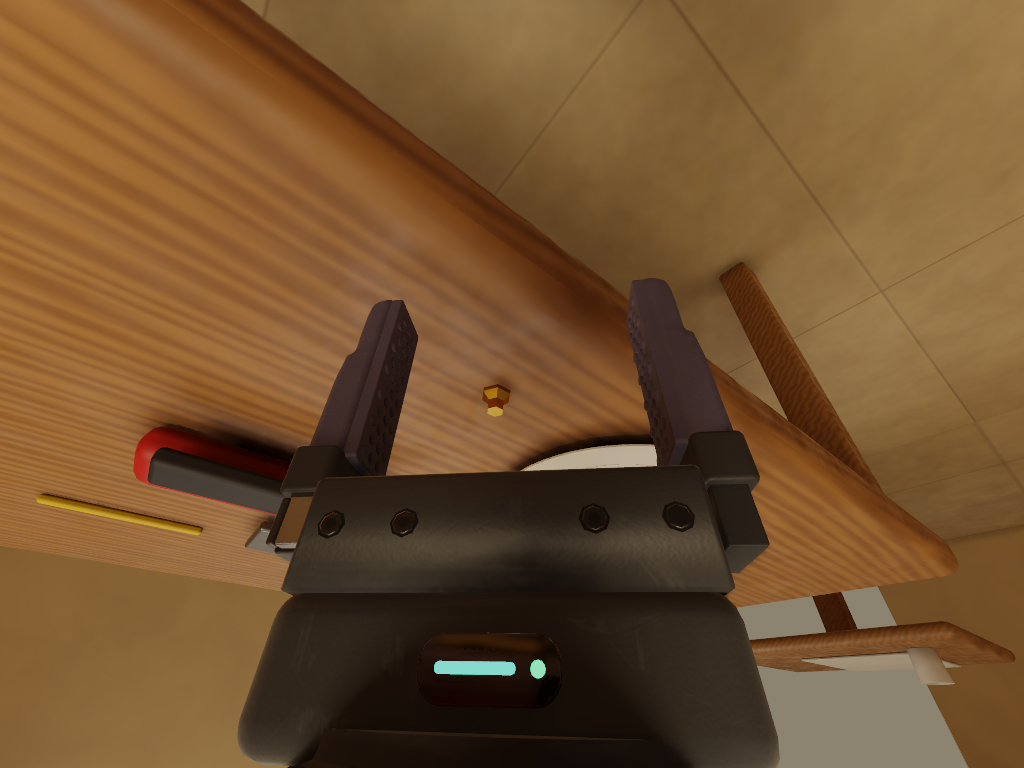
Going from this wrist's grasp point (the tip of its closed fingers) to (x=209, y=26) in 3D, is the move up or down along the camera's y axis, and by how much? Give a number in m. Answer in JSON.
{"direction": "up", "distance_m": 0.107}

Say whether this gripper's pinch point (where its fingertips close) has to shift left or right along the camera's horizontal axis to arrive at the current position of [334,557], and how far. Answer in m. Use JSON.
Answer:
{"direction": "left", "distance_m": 0.030}

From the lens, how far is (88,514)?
0.501 m

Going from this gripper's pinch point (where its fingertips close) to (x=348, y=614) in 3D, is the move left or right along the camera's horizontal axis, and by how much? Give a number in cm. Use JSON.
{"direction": "left", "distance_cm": 2.6}

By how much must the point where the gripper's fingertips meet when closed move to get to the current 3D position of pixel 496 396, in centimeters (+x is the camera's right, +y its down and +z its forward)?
(-1.2, 3.2, 15.4)

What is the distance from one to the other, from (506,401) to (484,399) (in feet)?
0.052

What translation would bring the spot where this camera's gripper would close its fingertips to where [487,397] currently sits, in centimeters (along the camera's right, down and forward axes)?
(-1.9, 3.3, 15.6)

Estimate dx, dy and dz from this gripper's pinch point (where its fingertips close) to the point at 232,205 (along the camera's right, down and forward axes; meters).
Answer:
(-0.131, -0.059, 0.059)

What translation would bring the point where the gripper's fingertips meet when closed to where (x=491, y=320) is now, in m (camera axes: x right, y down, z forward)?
(-0.014, -0.014, 0.110)

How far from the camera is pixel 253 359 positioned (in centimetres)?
27.0

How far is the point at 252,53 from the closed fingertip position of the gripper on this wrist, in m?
0.147

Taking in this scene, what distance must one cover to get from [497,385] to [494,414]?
2.1cm

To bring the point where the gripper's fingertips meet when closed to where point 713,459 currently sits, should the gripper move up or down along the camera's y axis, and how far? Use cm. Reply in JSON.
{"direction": "down", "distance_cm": 3.8}

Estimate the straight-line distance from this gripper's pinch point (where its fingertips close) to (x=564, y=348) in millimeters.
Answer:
130

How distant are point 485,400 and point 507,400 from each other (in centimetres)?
1.6

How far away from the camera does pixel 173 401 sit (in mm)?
310

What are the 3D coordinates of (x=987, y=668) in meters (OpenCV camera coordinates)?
(2.626, 1.571, 2.240)

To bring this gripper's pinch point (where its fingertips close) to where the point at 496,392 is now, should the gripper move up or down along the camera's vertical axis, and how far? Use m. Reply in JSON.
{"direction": "down", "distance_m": 0.029}

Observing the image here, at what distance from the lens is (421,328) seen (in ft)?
0.802

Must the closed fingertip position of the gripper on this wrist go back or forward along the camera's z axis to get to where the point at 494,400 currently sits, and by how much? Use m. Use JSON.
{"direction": "forward", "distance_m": 0.153}
